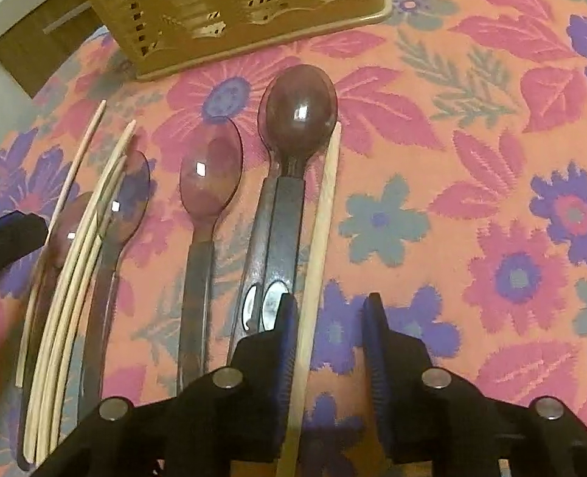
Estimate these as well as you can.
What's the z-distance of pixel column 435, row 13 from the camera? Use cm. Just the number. 19.1
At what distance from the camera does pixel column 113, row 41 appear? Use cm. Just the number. 29.9
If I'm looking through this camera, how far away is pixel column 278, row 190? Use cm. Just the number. 15.8
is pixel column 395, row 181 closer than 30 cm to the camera Yes
